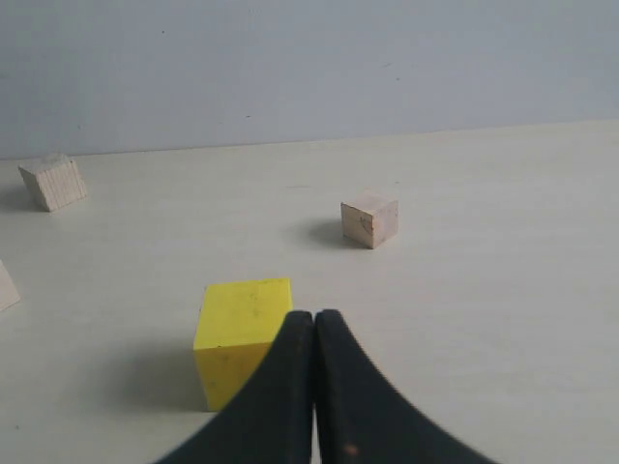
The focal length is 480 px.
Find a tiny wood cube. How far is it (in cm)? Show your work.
Location: (370, 219)
Endpoints: (341, 222), (397, 222)
Size in pixels = 397 - 341 = 56 px
True size ~ 5.5 cm
Distance = focal length * true size / size in pixels = 480 * 5.5 / 56 = 47.1 cm
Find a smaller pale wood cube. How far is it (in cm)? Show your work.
Location: (52, 182)
Endpoints: (42, 157), (63, 205)
Size in pixels = sqrt((63 - 42)**2 + (205 - 157)**2) = 52 px
True size ~ 6.3 cm
Distance = focal length * true size / size in pixels = 480 * 6.3 / 52 = 58.2 cm
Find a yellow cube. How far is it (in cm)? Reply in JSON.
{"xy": [240, 334], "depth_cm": 29.5}
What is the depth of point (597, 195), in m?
0.504
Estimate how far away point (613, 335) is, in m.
0.347
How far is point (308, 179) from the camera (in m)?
0.590
